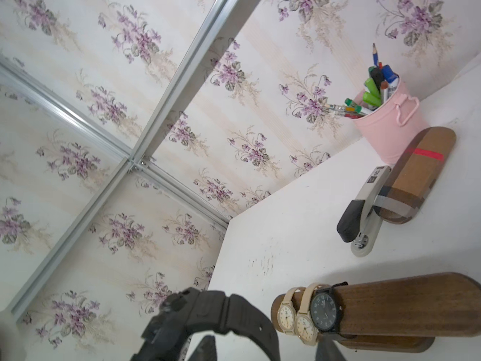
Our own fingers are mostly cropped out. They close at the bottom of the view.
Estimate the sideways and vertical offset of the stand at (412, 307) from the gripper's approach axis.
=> right: 14.0 cm, down: 9.1 cm
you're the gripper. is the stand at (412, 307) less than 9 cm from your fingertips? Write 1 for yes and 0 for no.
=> 0
